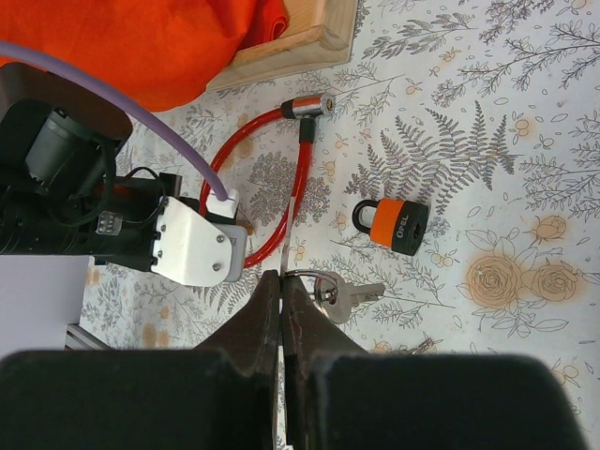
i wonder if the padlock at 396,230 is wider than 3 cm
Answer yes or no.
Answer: Yes
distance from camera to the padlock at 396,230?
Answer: Depth: 351 mm.
